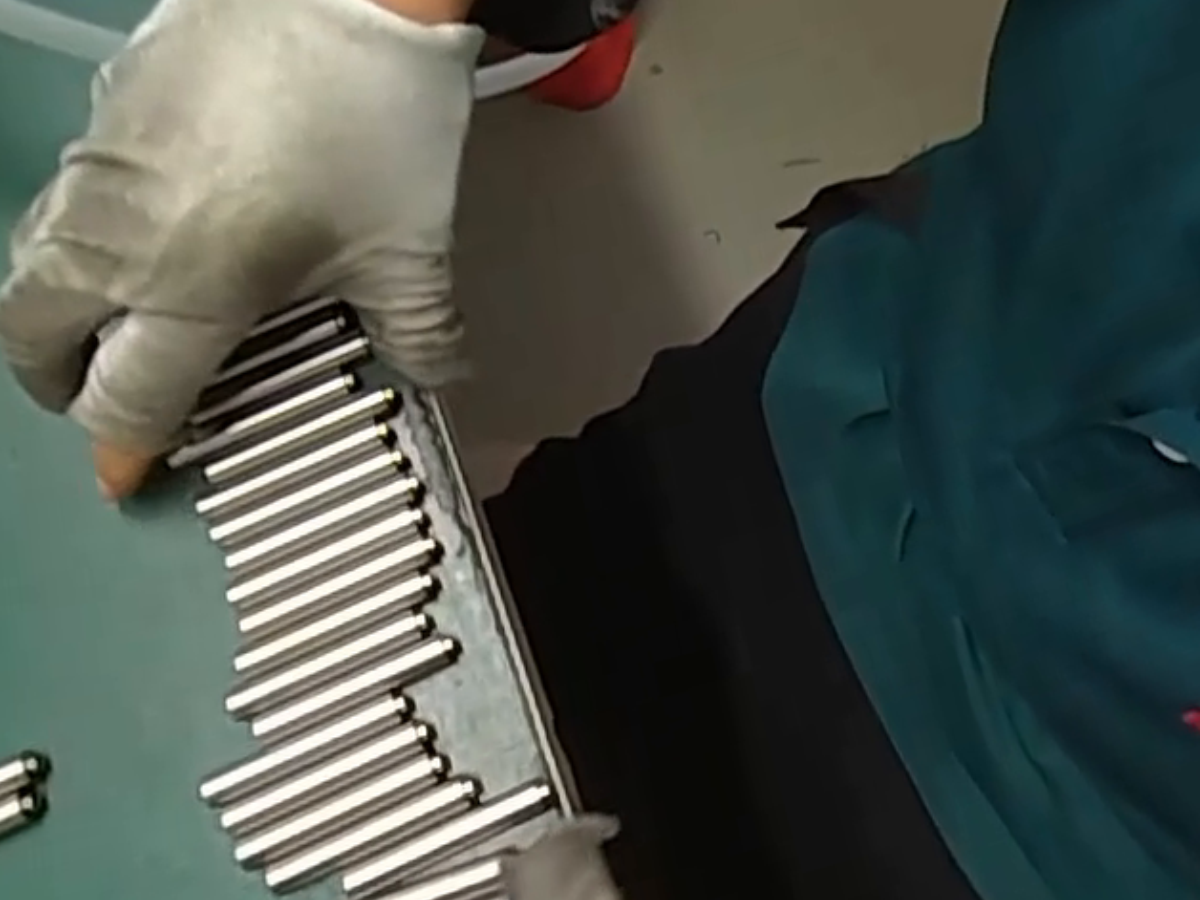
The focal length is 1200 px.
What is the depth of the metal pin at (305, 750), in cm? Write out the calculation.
Endpoints: (200, 797), (410, 700)
Physical span ≈ 5.3 cm
Span in the image = √((410 − 200)² + (797 − 700)²) = 231 px
Depth = focal length × physical span ÷ span in the image = 1200 × 5.3 ÷ 231 = 27.5 cm
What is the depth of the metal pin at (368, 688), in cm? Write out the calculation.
Endpoints: (253, 736), (460, 643)
Physical span ≈ 5.3 cm
Span in the image = √((460 − 253)² + (736 − 643)²) = 227 px
Depth = focal length × physical span ÷ span in the image = 1200 × 5.3 ÷ 227 = 28.0 cm
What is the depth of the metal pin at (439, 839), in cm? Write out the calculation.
Endpoints: (344, 891), (552, 788)
Physical span ≈ 5.2 cm
Span in the image = √((552 − 344)² + (891 − 788)²) = 232 px
Depth = focal length × physical span ÷ span in the image = 1200 × 5.2 ÷ 232 = 26.9 cm
